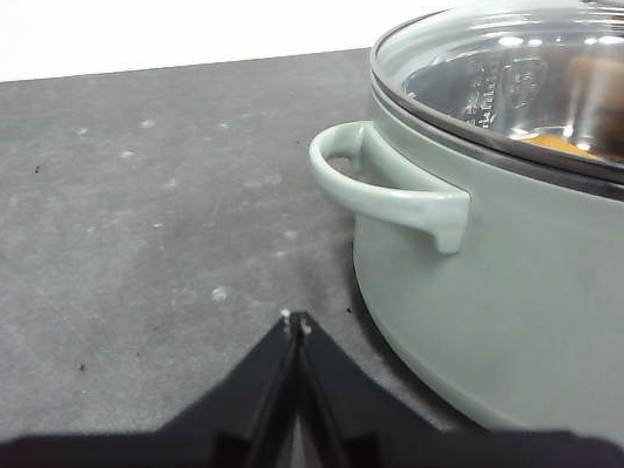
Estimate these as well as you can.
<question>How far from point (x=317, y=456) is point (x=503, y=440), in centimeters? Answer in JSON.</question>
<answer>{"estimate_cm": 4.8}</answer>
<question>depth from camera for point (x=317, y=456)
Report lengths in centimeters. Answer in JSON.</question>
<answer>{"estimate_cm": 9.7}</answer>
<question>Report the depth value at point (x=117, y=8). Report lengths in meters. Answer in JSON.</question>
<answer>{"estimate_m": 0.674}</answer>
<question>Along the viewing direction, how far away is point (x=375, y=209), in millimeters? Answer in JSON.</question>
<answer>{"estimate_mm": 180}</answer>
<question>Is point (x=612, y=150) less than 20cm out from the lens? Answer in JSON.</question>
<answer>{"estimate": false}</answer>
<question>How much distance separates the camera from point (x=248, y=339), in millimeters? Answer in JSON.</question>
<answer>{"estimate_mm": 294}</answer>
